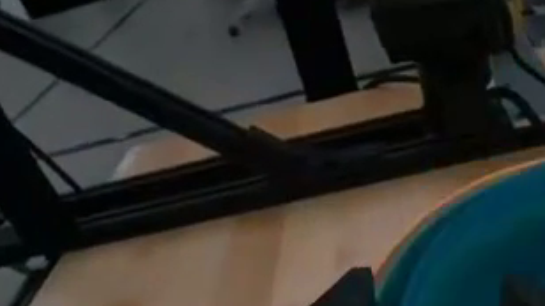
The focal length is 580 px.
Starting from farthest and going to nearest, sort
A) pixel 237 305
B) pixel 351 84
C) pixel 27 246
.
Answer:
pixel 351 84, pixel 27 246, pixel 237 305

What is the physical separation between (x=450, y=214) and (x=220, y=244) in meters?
0.280

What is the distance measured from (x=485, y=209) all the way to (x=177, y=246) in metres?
0.322

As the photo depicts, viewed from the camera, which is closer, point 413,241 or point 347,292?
point 347,292

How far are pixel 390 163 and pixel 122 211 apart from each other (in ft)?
0.798

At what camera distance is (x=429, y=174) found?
443 mm

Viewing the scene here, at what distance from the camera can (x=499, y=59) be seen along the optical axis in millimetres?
449

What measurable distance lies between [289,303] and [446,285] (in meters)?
0.187

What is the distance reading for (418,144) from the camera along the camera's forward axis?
45.1 centimetres

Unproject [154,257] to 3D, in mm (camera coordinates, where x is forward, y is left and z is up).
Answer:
(482, 93, -85)

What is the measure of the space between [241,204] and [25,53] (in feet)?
0.621

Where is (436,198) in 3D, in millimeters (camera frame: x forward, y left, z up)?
(412, -122, -34)

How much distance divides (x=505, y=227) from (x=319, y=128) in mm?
374

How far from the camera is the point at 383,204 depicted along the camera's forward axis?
1.418 feet

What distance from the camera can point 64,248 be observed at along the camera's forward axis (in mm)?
531

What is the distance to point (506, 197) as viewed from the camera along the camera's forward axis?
0.206 meters

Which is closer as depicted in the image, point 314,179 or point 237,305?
point 237,305

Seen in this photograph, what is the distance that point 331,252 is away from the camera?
0.403 meters

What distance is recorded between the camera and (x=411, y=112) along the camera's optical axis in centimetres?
49.7

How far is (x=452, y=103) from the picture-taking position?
1.396 feet

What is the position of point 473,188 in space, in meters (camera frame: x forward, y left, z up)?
(0.213, -0.078, -0.013)

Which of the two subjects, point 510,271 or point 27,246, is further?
point 27,246

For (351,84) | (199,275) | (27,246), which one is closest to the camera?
(199,275)
